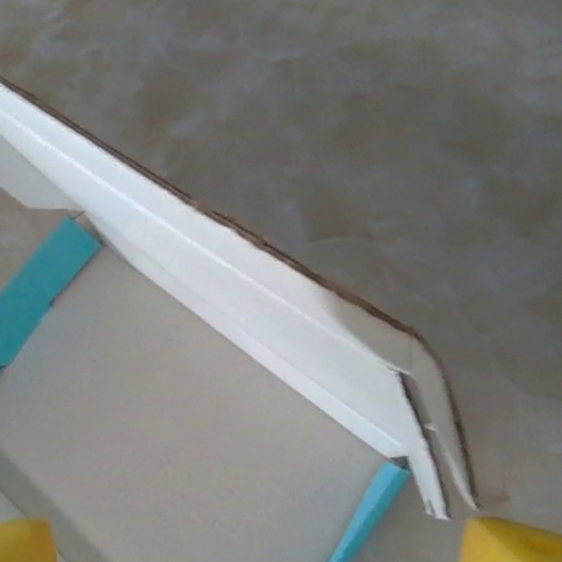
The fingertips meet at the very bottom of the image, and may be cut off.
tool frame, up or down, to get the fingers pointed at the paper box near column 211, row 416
down
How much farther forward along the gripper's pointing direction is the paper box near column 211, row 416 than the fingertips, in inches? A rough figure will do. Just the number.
6
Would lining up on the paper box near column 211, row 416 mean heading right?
No
